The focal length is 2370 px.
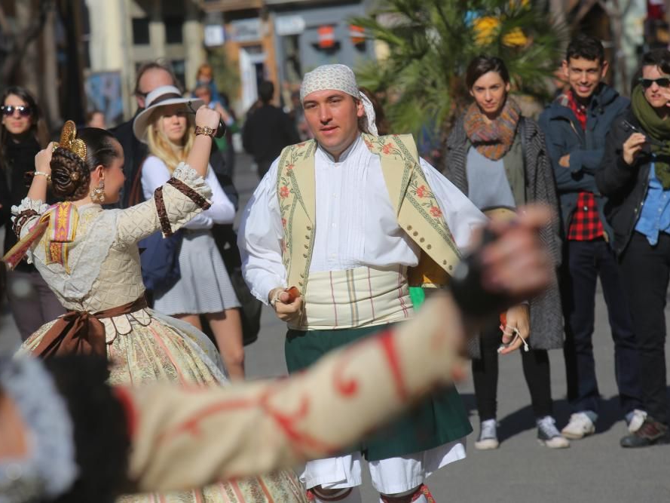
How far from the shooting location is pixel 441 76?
16276 millimetres

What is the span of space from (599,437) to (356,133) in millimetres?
4417

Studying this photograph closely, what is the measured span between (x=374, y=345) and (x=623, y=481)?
7.93 meters

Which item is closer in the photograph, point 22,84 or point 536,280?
point 536,280

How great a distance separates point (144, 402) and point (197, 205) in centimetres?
462

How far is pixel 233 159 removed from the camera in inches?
1437

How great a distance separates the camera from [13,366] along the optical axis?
3.45 meters

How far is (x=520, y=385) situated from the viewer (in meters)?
14.8

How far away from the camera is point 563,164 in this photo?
12.6 metres

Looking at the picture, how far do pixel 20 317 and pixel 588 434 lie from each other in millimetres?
3151

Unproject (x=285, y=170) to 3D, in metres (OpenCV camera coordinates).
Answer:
(-0.18, -0.30, 8.71)

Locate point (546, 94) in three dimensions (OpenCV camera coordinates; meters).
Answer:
(1.46, -1.08, 16.36)

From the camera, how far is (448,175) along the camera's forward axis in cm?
1231

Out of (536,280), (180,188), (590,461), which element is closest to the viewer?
(536,280)

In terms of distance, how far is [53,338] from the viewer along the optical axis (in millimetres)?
8160

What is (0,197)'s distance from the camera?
43.8 feet

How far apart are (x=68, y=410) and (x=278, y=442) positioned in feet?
0.99

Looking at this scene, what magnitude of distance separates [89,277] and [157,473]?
479cm

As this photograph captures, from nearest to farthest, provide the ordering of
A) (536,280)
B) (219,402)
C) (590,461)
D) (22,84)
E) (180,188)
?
(536,280)
(219,402)
(180,188)
(590,461)
(22,84)

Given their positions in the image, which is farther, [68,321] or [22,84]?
[22,84]

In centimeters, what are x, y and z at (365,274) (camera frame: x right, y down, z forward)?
(11, 8, 826)

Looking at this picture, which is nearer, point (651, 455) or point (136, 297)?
point (136, 297)

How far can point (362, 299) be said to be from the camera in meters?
8.28
